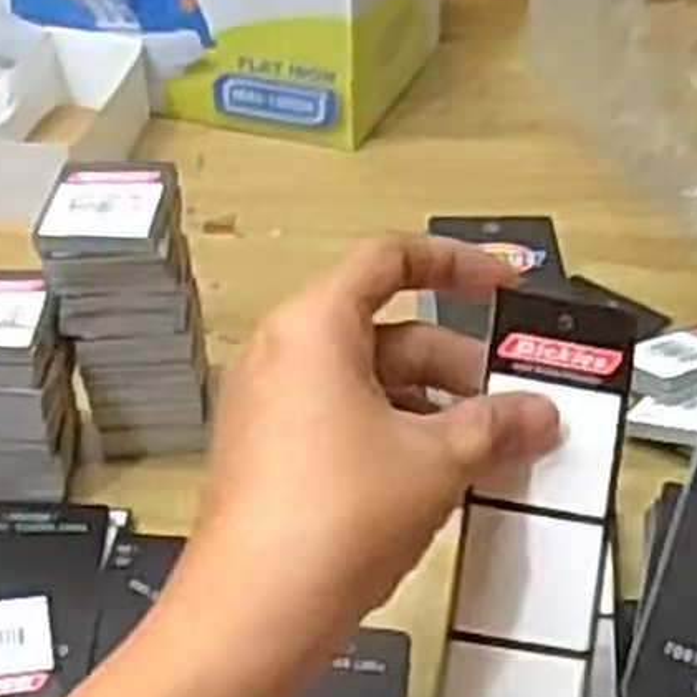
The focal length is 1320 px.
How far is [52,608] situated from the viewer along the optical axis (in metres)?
0.378

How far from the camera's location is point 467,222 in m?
0.526

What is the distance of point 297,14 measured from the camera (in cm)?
61.0

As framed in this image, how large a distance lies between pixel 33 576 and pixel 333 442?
5.98 inches

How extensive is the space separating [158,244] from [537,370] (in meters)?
0.143

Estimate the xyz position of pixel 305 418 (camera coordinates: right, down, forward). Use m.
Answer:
(-0.009, 0.015, 0.283)

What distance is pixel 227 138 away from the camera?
0.658m

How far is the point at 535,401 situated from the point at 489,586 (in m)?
0.047

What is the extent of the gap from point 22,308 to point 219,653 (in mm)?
200

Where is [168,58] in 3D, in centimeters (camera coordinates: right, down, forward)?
(-8.9, -14.3, 65.1)

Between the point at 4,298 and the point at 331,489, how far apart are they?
0.196 meters

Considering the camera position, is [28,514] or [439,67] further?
[439,67]

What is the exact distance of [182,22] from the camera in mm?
636

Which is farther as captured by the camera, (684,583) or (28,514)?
(28,514)

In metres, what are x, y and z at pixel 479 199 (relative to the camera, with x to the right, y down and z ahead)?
(0.060, -0.069, 0.613)

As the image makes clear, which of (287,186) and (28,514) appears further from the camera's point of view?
(287,186)

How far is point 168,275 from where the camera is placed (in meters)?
0.427

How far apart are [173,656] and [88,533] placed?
16.6cm

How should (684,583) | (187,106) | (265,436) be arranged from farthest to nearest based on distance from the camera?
(187,106) → (684,583) → (265,436)

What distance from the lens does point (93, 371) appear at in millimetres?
447

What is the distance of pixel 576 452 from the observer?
1.094 feet

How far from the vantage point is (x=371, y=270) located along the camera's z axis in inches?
12.25

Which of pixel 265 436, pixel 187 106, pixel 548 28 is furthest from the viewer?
pixel 187 106
